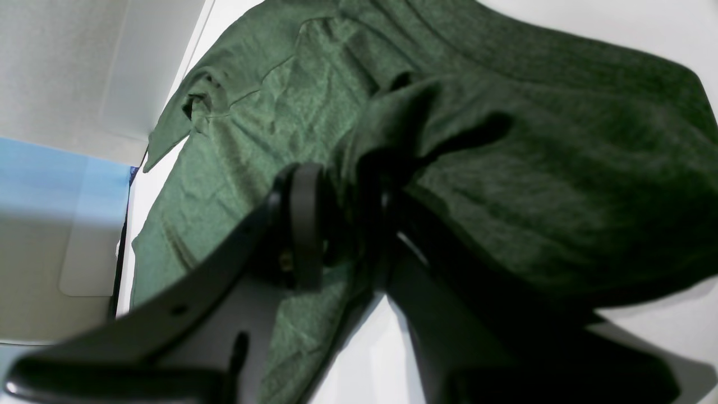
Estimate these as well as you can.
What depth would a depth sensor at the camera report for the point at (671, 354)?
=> 6.5 cm
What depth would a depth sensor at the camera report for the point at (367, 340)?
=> 12.4 cm
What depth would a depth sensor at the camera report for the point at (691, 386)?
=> 6.4 cm
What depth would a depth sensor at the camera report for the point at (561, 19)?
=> 9.9 cm
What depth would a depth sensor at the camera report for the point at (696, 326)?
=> 6.5 cm
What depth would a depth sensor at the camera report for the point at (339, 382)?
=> 13.0 cm
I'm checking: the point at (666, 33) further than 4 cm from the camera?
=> Yes
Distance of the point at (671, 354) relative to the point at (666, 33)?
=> 8.2 cm
